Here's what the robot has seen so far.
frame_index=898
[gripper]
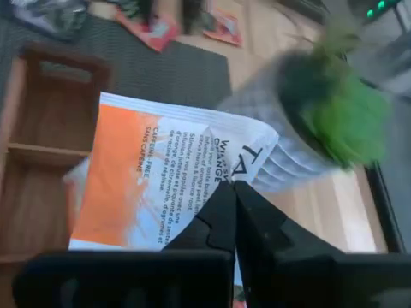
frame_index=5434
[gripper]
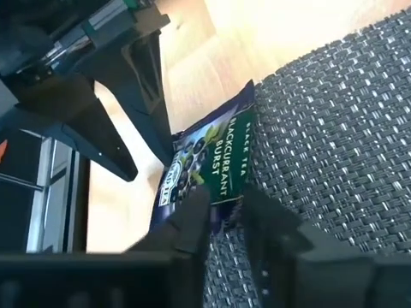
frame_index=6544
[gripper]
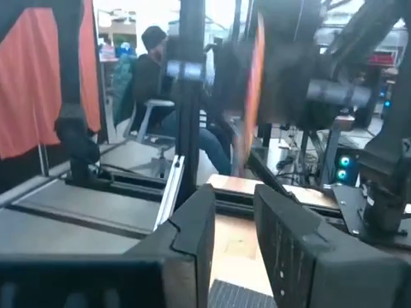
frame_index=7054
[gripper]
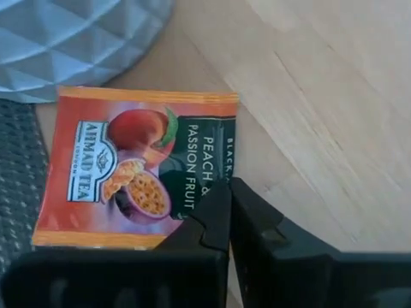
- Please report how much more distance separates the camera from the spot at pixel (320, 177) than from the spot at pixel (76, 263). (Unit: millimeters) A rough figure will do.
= 84
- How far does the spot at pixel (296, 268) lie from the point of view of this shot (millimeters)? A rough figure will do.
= 45
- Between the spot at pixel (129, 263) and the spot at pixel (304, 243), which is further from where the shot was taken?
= spot at pixel (304, 243)
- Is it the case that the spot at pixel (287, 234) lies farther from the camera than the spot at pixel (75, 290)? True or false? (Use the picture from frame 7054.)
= true
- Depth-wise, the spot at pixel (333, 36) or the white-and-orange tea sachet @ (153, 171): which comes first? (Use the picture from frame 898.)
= white-and-orange tea sachet @ (153, 171)
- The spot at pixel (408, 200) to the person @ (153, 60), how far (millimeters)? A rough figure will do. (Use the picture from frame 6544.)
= 1819
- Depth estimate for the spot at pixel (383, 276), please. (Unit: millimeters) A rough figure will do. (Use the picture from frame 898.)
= 35
